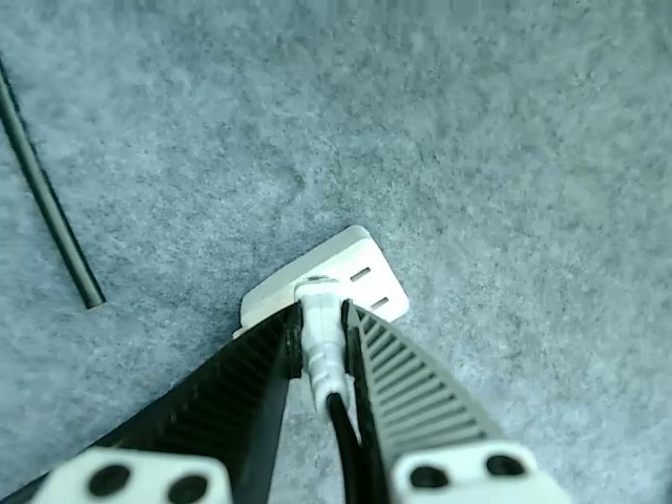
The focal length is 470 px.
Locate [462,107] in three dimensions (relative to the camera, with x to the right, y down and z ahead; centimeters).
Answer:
(4.2, -4.7, 15.7)

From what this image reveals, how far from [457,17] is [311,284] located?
3.72 inches

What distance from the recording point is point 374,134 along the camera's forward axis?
0.504 ft

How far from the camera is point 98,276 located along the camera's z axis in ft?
0.49

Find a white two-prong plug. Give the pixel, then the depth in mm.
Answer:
(322,348), 122 mm

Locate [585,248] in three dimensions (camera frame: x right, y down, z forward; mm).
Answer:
(96, -1, 184)

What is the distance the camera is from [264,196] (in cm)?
15.2

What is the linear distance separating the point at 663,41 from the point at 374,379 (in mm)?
161

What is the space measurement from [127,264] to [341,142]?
0.255 feet

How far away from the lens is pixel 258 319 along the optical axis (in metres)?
0.15

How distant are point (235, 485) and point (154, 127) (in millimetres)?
104

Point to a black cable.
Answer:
(47, 201)

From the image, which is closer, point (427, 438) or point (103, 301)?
point (427, 438)

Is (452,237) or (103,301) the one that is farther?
(452,237)

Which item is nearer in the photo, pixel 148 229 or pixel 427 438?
pixel 427 438

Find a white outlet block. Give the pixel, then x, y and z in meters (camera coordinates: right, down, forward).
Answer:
(347, 271), at (0.003, 0.006, 0.150)

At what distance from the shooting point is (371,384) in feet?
0.32

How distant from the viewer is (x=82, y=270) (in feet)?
0.48

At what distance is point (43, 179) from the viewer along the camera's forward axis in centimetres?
13.6

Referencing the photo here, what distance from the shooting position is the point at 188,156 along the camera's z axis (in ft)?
0.47
